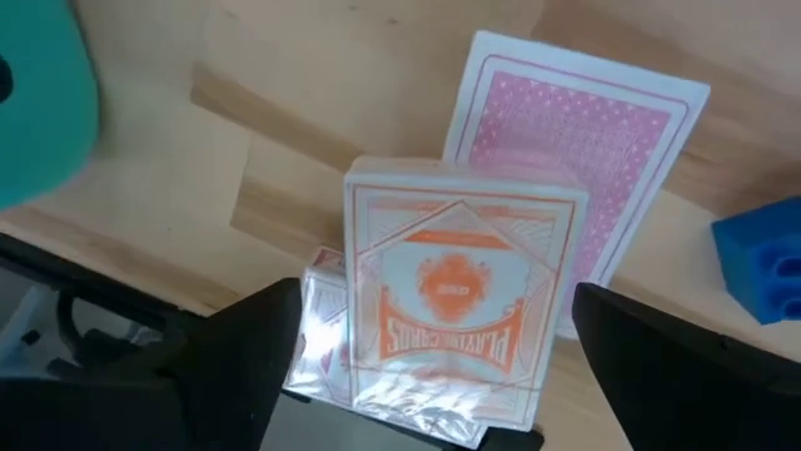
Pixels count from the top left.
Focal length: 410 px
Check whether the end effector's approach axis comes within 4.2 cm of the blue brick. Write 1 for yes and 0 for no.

0

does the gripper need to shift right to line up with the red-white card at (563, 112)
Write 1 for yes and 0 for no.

1

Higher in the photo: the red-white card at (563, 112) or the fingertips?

The red-white card at (563, 112) is higher in the photo.

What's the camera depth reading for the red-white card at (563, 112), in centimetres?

It's 11.3 cm away.

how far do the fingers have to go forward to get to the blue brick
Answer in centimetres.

It's 2.2 cm.

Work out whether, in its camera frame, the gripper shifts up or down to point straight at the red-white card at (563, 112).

Up in the wrist-cam view.

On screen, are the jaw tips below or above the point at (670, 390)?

The jaw tips appear above the point at (670, 390) in the photo.

